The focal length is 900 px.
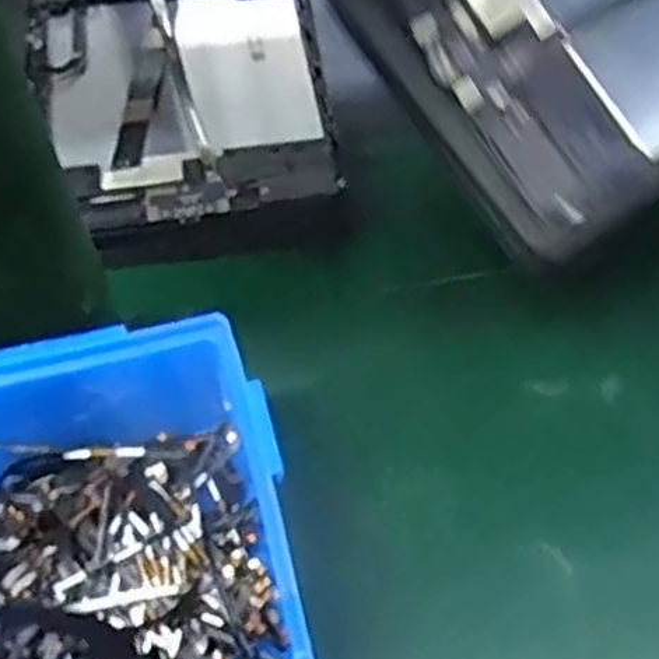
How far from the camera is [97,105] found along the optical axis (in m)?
0.497

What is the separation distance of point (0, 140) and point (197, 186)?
14.3cm

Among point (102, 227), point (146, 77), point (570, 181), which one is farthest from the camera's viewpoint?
point (146, 77)

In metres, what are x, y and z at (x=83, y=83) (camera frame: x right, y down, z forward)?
(-0.123, -0.124, 0.511)

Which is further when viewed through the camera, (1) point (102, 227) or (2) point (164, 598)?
(1) point (102, 227)

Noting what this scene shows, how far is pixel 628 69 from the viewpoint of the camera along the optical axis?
1.084ft

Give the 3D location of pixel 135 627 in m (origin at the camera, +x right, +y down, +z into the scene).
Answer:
(-0.066, 0.103, 0.313)

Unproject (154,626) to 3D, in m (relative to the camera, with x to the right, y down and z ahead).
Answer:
(-0.059, 0.102, 0.311)

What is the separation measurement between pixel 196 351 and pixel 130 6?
28.8 cm

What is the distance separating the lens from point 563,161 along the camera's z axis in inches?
12.53

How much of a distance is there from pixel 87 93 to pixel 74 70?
0.85 inches

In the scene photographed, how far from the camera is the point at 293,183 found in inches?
17.65

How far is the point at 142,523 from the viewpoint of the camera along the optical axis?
33.6 cm

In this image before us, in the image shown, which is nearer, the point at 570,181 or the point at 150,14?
the point at 570,181

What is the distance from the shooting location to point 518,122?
325mm

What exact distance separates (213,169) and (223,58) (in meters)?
0.090

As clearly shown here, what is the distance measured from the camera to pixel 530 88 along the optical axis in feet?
1.082

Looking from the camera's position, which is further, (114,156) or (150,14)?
(150,14)

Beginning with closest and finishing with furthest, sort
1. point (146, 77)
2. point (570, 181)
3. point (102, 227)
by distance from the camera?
1. point (570, 181)
2. point (102, 227)
3. point (146, 77)

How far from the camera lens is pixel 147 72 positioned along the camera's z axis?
506 mm

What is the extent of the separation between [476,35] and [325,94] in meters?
0.167

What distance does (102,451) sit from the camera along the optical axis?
14.23 inches

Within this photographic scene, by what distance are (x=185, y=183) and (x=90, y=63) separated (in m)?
0.113
